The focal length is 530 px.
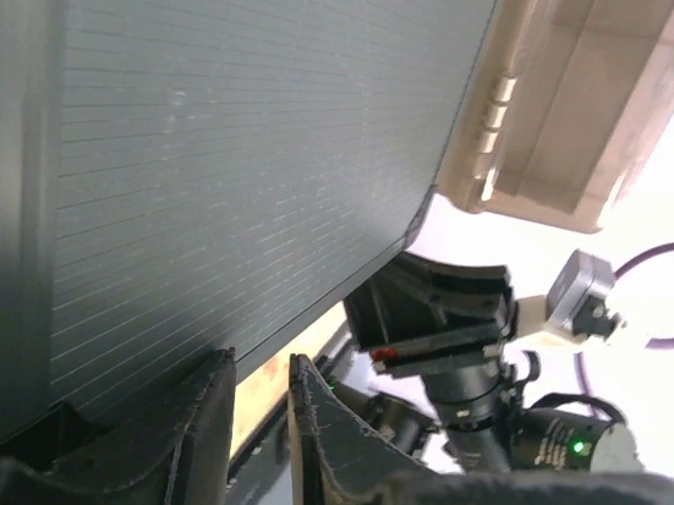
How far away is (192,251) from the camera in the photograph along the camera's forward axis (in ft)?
0.358

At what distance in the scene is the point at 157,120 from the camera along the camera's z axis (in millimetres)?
85

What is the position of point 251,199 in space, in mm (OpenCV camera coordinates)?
(-21, -13, 126)

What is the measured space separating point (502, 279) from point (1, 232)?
338 mm

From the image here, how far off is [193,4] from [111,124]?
2.4 cm

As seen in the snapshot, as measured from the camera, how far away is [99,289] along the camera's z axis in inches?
3.34

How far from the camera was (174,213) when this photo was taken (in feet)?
0.323

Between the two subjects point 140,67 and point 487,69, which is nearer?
point 140,67

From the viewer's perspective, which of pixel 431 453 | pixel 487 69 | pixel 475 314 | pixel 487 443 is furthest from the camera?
pixel 431 453

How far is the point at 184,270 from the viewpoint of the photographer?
0.354 feet

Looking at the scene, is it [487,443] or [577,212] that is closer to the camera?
[487,443]

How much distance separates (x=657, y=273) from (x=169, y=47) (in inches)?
31.03

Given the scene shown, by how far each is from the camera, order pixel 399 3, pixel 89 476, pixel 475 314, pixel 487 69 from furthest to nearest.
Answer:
pixel 487 69, pixel 475 314, pixel 399 3, pixel 89 476

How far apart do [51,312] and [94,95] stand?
1.27 inches

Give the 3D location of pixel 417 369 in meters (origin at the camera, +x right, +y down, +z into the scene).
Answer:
(0.053, 0.079, 0.355)

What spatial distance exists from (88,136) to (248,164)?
48mm

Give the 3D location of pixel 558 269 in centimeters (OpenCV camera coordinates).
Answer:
(31.2, 2.5, 77.6)

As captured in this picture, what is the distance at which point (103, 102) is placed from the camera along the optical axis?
0.239 feet

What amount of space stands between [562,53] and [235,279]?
1.117 ft

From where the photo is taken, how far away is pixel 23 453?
0.252 ft

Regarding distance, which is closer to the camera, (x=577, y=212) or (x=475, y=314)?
(x=475, y=314)

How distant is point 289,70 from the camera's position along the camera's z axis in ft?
0.391

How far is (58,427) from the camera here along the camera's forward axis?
83 millimetres
